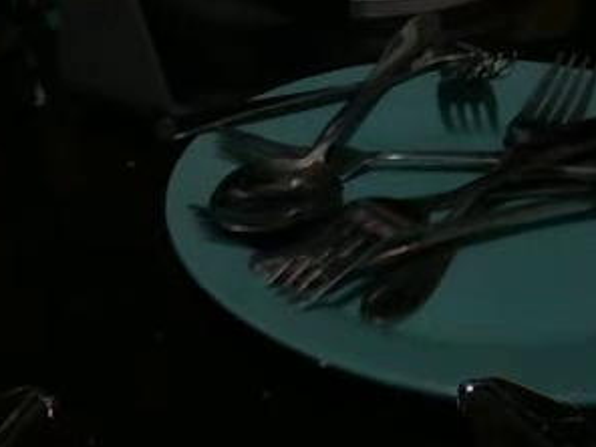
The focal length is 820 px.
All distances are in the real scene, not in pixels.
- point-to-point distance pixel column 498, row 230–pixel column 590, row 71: 11 centimetres
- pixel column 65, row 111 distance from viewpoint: 42 centimetres
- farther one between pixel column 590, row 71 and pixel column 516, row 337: pixel column 590, row 71
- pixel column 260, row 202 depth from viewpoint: 30 centimetres
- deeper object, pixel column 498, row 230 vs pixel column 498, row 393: pixel column 498, row 230
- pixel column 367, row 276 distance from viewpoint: 27 centimetres
